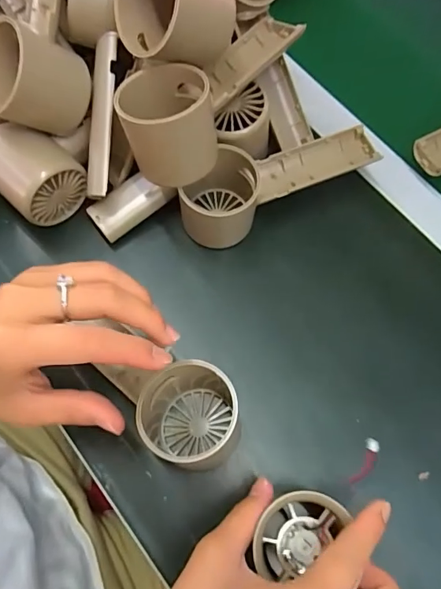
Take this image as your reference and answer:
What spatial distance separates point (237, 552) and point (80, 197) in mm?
267

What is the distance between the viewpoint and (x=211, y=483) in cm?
28.4

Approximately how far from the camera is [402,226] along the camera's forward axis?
356mm

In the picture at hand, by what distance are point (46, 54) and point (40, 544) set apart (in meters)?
0.370

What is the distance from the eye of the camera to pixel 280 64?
35.8 cm

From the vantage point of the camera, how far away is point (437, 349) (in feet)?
1.037

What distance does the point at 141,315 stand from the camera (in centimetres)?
22.2

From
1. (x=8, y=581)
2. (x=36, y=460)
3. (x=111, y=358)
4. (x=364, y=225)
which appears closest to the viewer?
(x=111, y=358)

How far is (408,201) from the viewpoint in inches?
14.34

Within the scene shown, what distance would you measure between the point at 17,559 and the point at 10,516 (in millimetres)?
30

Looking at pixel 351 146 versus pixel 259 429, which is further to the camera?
pixel 351 146

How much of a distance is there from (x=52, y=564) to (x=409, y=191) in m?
0.425

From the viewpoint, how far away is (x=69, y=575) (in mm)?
352

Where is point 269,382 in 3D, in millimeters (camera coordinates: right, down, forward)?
(36, 67, 319)

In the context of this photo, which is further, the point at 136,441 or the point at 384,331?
the point at 384,331

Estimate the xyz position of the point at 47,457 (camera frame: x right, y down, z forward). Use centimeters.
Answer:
(-17.4, 16.8, 43.5)

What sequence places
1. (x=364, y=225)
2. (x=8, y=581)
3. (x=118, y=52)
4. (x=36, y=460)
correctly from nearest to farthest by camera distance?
(x=8, y=581) < (x=118, y=52) < (x=364, y=225) < (x=36, y=460)

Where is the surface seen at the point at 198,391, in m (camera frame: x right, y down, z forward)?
(-0.015, 0.069, 0.301)

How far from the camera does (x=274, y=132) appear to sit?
362mm

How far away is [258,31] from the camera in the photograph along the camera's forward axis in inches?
13.19

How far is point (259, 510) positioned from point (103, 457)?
0.371ft

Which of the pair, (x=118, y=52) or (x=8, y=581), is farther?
(x=118, y=52)

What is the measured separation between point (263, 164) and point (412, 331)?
0.546 ft
